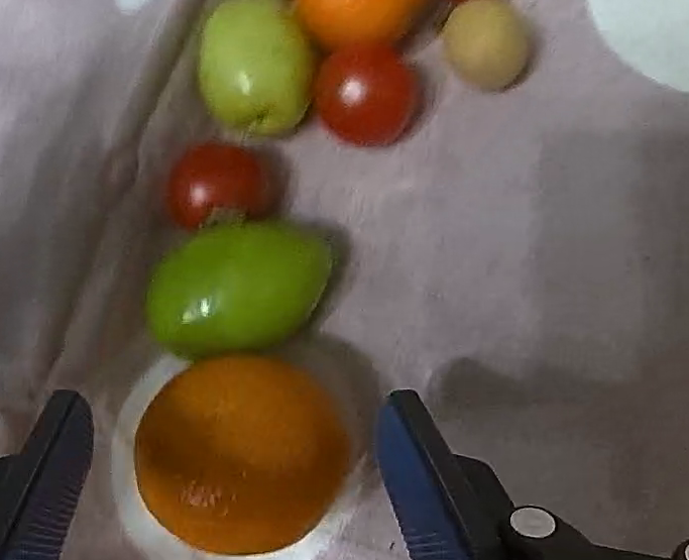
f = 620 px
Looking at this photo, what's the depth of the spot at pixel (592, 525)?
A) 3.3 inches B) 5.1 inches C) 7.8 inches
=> B
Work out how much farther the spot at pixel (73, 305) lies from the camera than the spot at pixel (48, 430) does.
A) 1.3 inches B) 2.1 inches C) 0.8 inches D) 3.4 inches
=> B
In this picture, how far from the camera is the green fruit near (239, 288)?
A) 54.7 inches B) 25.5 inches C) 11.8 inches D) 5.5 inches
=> D
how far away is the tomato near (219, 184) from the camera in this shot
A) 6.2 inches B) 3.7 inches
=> A
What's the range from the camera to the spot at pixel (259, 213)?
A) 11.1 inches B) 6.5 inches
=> B
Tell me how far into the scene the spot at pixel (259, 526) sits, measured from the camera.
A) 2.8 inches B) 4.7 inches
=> B
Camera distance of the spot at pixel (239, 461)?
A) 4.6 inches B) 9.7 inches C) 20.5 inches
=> A
